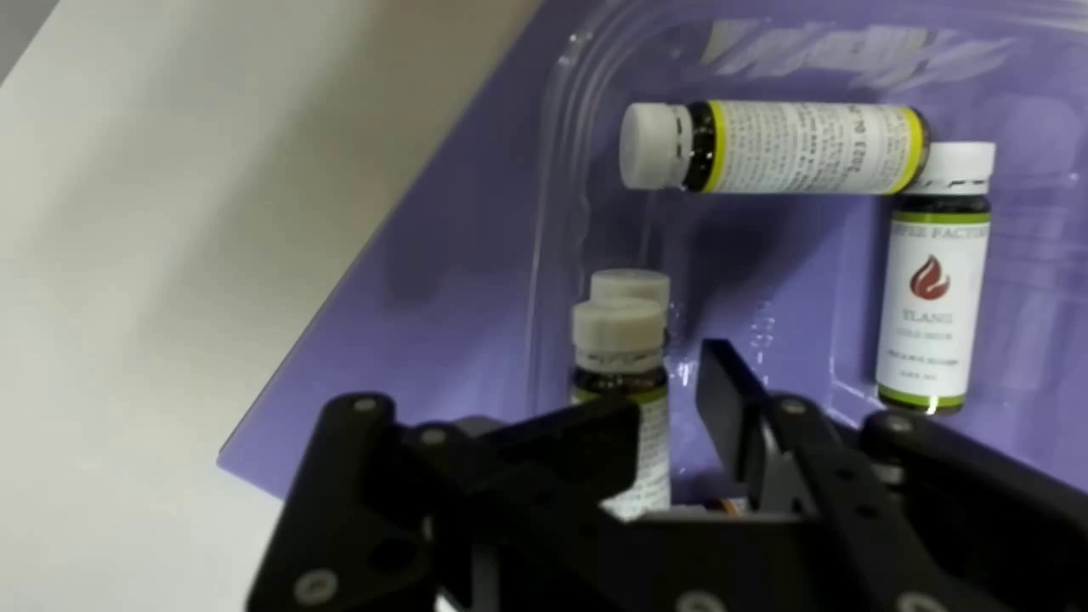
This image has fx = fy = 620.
(1) How long is the yellow-banded bottle at [808, 149] please? No need to be exact.
Solution: The overall length of the yellow-banded bottle at [808, 149] works out to 9 cm.
(2) Tell me the distance between the yellow-banded bottle at [808, 149] and the green-banded bottle at [930, 309]. No need to be exact.
Solution: The distance of the yellow-banded bottle at [808, 149] from the green-banded bottle at [930, 309] is about 6 cm.
(3) Check whether the width of the yellow-banded bottle at [808, 149] is under 1.3 cm.
Solution: no
(4) Range to the yellow-banded bottle at [808, 149]? No need to be exact.
Solution: The estimated depth of the yellow-banded bottle at [808, 149] from the camera is 16 cm.
